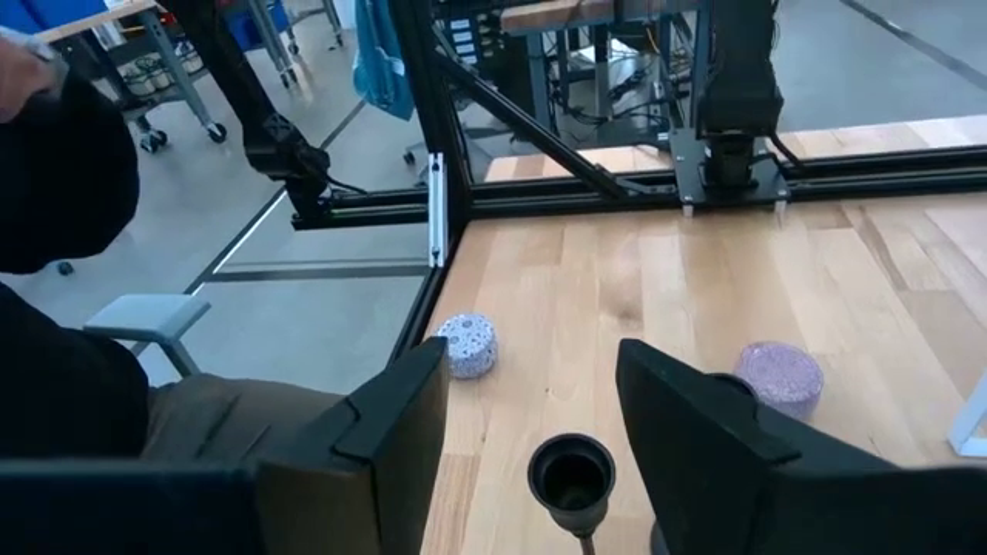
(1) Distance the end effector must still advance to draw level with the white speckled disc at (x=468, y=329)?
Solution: 35 centimetres ahead.
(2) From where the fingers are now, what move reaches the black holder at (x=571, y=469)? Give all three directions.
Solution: Go 2 centimetres to the right, 8 centimetres down and 6 centimetres forward.
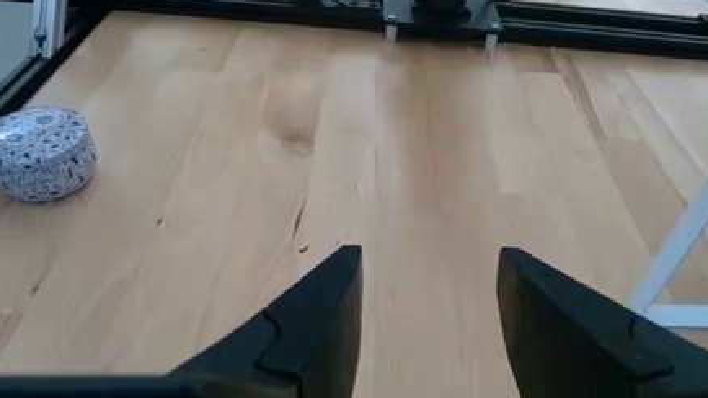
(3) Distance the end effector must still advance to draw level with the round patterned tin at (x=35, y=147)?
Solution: 21 centimetres ahead.
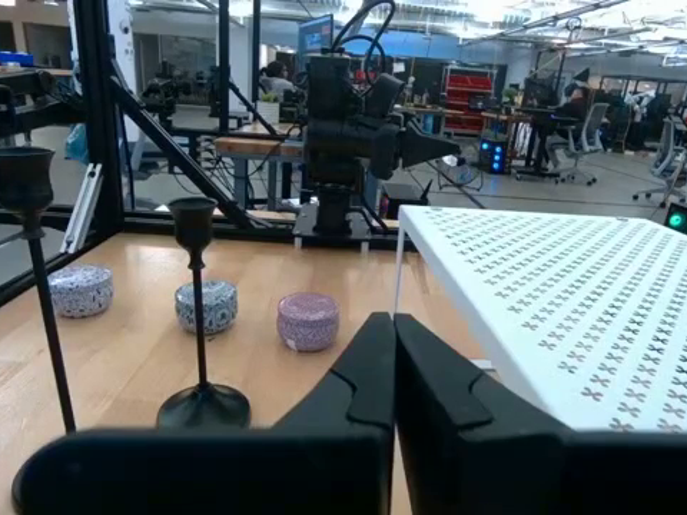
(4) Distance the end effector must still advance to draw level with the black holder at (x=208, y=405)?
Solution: 19 centimetres ahead.
